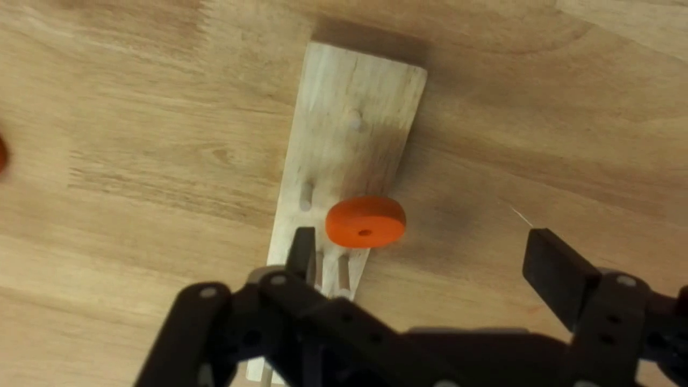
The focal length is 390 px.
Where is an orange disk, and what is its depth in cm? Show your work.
Location: (366, 218)
Edges: (325, 221), (405, 221)
Size in pixels = 405 − 325 = 80 px
Real size ≈ 3.6 cm
Distance = focal length × real size / size in pixels = 390 × 3.6 / 80 = 17.6 cm
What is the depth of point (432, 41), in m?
0.177
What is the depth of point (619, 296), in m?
0.105
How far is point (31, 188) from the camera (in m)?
0.201
